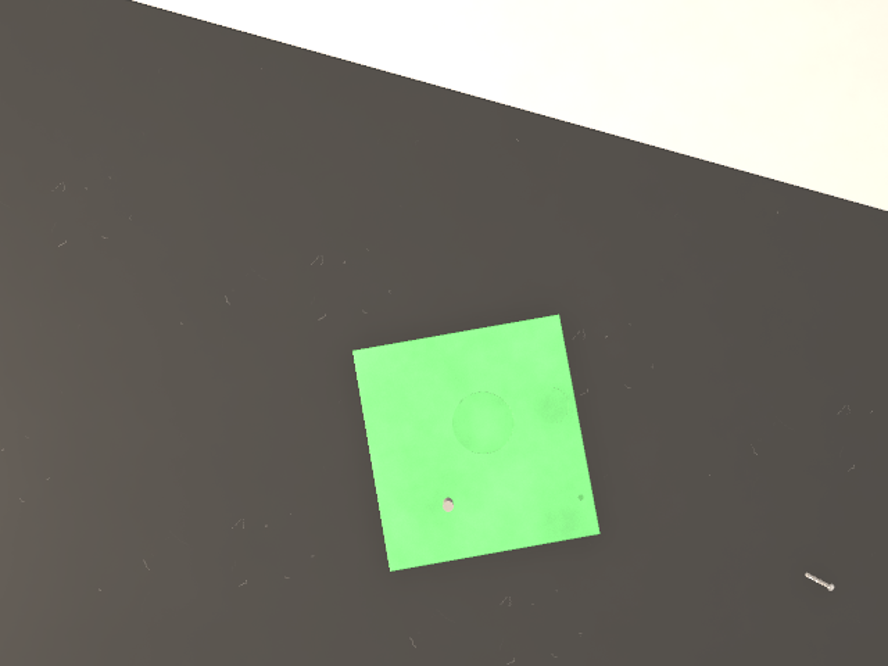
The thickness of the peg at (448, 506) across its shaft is 0.3 in.
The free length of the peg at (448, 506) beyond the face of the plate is 1.7 in.
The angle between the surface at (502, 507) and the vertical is 90°.
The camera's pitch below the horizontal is 85°.
